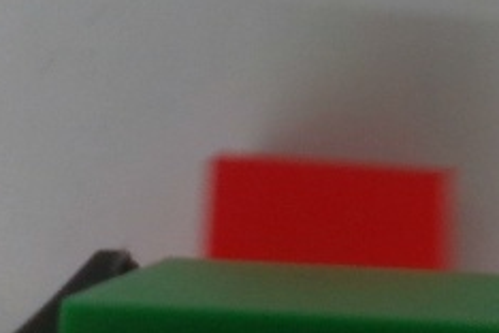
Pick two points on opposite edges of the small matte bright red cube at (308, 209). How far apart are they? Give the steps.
Physical span ≈ 4.5 cm
Edge pixels: (209, 205), (449, 217)
Span in pixels = √((449 - 209)² + (217 - 205)²) = 240 px
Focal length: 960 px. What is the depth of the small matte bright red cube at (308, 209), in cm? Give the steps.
Distance = focal length · physical span / span in pixels = 960 · 4.5 / 240 = 18.0 cm
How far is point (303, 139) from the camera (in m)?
0.247
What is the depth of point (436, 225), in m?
0.178
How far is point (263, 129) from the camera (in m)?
0.249
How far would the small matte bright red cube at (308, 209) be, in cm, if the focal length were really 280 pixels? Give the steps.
Distance = focal length · physical span / span in pixels = 280 · 4.5 / 240 = 5.2 cm
